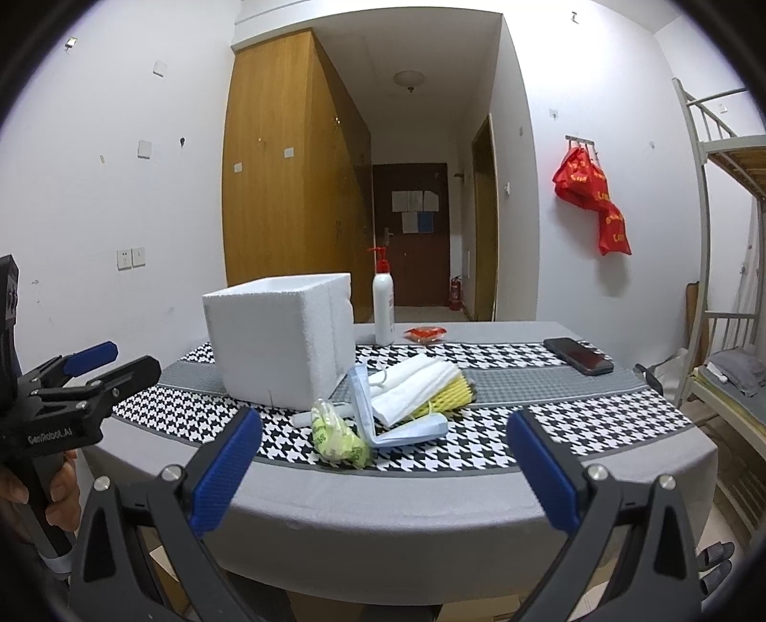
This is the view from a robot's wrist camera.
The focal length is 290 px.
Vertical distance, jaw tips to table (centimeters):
12.9
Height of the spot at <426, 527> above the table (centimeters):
0.0
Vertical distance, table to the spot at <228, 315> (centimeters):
12.5
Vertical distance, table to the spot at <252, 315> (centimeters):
12.5
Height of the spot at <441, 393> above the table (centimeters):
3.0
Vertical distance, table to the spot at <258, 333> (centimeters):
10.3
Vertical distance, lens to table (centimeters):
20.2
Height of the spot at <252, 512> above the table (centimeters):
0.0
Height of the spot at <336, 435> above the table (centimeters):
3.0
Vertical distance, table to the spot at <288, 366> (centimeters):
6.3
